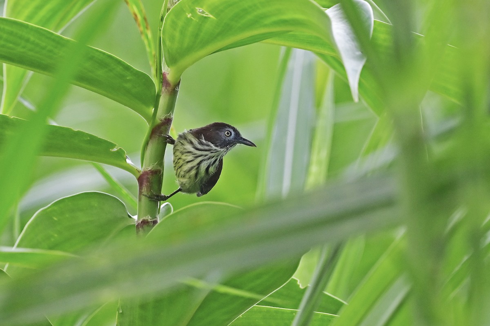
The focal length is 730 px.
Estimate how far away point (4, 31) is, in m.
0.239
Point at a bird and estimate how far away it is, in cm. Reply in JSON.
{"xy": [201, 157], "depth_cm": 46.8}
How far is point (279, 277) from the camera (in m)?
0.244
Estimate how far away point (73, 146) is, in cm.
25.0
